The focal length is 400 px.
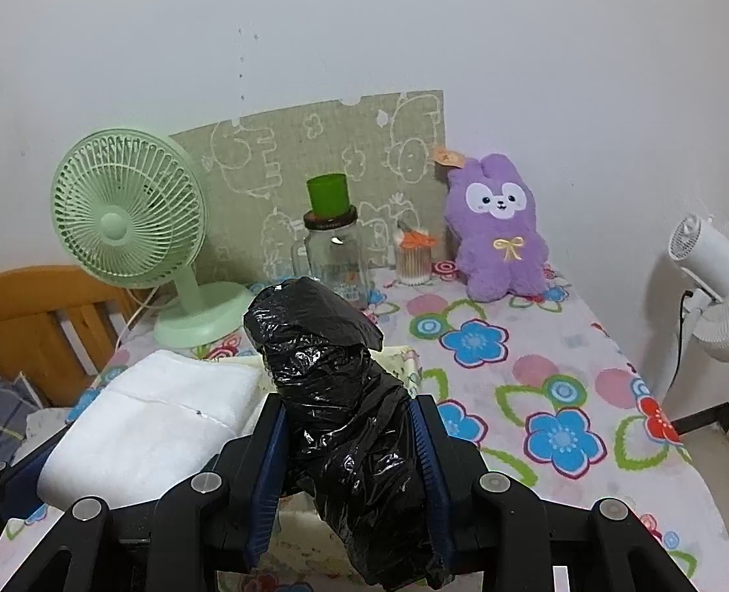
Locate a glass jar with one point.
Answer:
[334, 256]

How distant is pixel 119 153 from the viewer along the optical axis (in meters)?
0.369

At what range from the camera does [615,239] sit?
0.654m

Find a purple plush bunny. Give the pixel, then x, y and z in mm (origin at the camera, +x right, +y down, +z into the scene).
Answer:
(500,237), at (184, -80, 520)

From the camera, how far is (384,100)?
0.553 meters

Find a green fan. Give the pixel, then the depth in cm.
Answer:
[131,224], 40.0 cm

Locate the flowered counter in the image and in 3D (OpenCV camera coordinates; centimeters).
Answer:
(549,420), at (17.8, 11.8, 34.4)

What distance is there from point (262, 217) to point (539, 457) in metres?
0.536

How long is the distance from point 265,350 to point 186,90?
599 mm

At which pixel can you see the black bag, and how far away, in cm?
(347, 420), 10.5 cm

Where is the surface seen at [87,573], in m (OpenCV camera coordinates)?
(-0.046, 0.047, 0.043)

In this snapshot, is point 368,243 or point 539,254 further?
point 368,243

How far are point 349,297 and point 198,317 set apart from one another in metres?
0.232

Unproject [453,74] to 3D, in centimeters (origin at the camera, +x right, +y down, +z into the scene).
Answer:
(13.6, -33.4, 53.0)

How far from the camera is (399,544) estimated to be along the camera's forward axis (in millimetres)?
92

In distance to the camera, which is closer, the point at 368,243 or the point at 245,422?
the point at 245,422

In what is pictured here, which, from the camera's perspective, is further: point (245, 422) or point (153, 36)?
point (153, 36)

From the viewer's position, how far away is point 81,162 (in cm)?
36.2

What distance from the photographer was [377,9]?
481mm

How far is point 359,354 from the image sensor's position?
0.370 ft

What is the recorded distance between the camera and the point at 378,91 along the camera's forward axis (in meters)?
0.545

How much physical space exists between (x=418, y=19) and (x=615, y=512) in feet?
2.039

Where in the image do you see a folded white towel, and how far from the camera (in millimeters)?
[157, 433], 119 millimeters
